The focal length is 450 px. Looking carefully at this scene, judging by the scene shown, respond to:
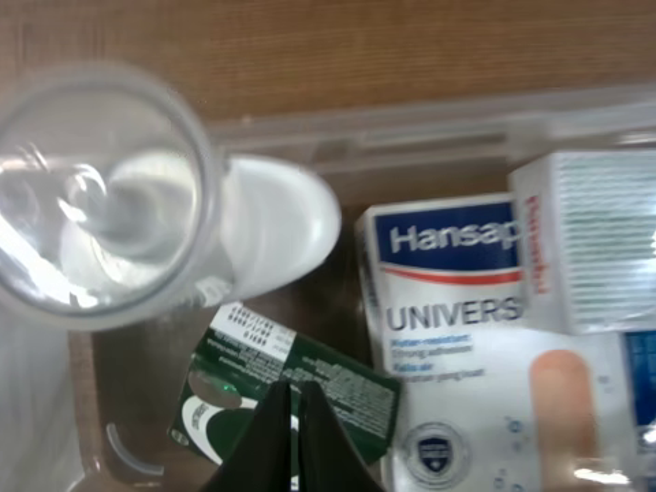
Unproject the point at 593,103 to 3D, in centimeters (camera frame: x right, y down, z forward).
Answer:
(11.3, -6.1, 19.6)

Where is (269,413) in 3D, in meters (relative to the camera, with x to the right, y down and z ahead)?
(-0.010, 0.029, 0.076)

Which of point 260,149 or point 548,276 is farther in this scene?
point 260,149

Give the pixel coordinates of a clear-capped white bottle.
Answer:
[94,205]

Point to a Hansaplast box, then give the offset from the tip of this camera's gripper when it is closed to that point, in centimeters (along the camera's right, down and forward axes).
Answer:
[442,301], offset (4.4, -1.6, 5.0)

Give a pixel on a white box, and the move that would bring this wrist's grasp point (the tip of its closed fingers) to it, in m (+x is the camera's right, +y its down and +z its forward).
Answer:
[626,234], offset (0.088, -0.037, 0.029)

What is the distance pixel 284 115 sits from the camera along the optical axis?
192mm

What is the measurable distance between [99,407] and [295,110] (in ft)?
0.51

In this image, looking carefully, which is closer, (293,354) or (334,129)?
(293,354)

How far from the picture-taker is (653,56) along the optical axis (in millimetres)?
198

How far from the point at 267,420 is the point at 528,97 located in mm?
181

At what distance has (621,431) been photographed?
0.15 m

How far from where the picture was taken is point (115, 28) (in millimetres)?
191

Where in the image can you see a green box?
[338,390]

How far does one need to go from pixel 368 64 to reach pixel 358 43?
0.035 feet

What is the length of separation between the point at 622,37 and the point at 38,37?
0.26 meters

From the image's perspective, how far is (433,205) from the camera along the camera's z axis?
149 mm

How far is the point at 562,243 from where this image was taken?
12.4cm

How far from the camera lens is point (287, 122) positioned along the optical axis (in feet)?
0.63

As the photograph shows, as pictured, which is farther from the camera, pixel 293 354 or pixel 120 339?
pixel 120 339

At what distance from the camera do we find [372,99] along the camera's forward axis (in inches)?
7.62
